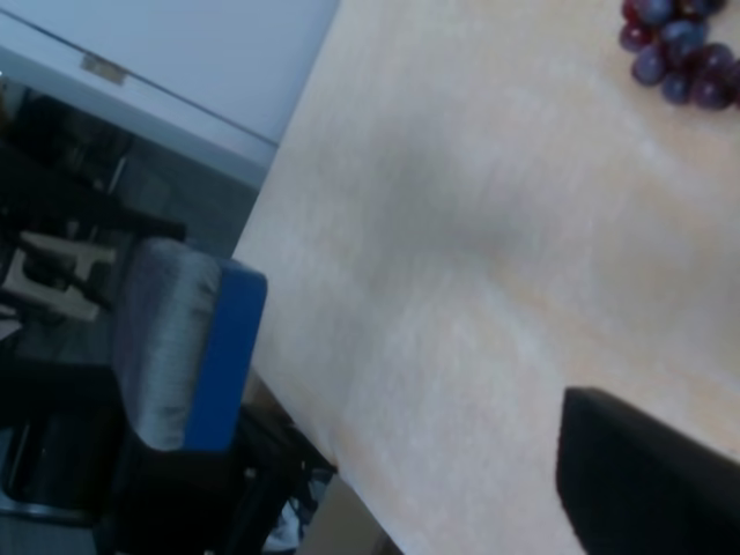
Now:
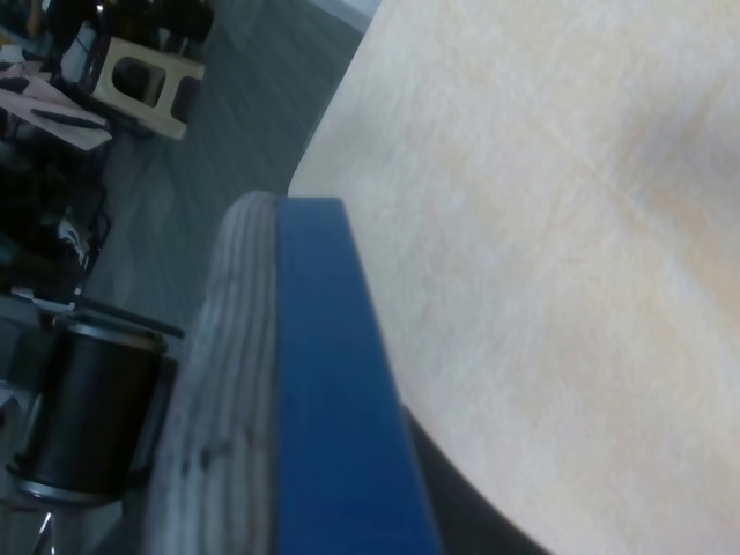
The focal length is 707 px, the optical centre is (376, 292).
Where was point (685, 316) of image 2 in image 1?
[520, 306]
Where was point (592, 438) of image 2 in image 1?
[475, 403]
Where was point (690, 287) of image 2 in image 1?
[521, 288]
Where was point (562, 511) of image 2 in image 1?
[461, 459]
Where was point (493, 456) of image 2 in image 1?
[412, 440]
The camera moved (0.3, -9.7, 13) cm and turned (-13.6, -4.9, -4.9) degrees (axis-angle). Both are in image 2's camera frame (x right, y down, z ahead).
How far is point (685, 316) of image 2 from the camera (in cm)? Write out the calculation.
Same point in image 1: (520, 306)
Lens distortion: small
With the camera's turn undone = (520, 306) rotated by (13.6, 4.9, 4.9) degrees = (594, 150)
Parallax in y = 150 − 316 = -166 px
Pixels from centre = 150 − 292 = -142 px
Depth = (focal length × move down − pixels from centre × move ahead) / parallax = (707 × (-9.7) − (-142) × 13) / (-166) = (-6857.9 − (-1846)) / (-166) = -5011.9 / (-166) = 30.2 cm
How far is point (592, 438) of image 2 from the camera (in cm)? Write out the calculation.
Same point in image 1: (475, 403)
Lens distortion: small
With the camera's turn undone = (475, 403) rotated by (13.6, 4.9, 4.9) degrees = (534, 245)
Parallax in y = 245 − 438 = -193 px
Pixels from centre = 245 − 292 = -47 px
Depth = (focal length × move down − pixels from centre × move ahead) / parallax = (707 × (-9.7) − (-47) × 13) / (-193) = (-6857.9 − (-611)) / (-193) = -6246.9 / (-193) = 32.4 cm
